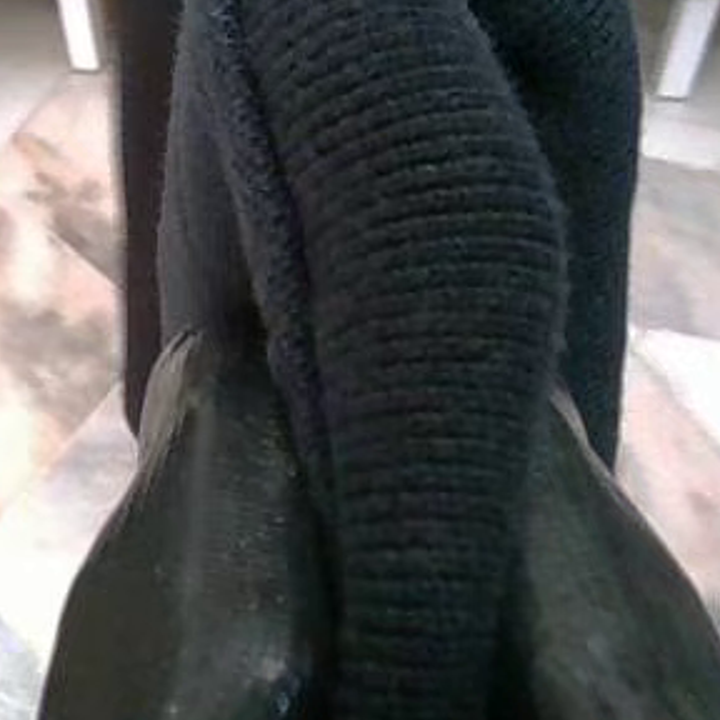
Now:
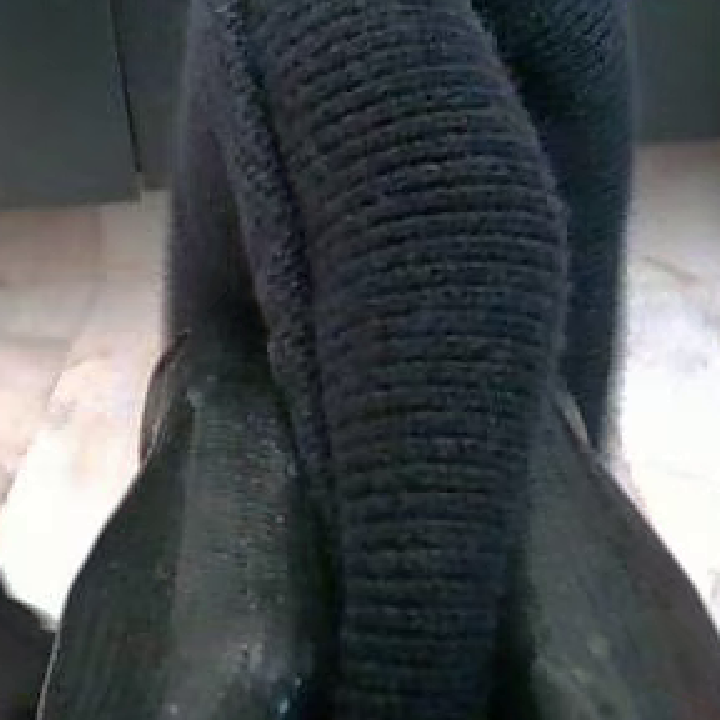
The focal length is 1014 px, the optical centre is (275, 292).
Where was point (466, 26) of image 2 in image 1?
on the gripper
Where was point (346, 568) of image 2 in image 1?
on the gripper
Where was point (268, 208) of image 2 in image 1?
on the gripper
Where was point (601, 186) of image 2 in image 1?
on the gripper
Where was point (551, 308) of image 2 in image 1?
on the gripper
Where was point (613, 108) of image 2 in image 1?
on the gripper
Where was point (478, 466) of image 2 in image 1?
on the gripper
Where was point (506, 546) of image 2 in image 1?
on the gripper
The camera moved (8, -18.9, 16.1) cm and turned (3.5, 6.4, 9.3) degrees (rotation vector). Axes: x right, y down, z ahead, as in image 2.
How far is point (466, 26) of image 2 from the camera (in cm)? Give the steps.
Same point in image 1: it moves with the camera, so can't triangulate
Depth: about 6.2 cm
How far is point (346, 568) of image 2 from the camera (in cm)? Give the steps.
Same point in image 1: it moves with the camera, so can't triangulate
Depth: about 5.7 cm
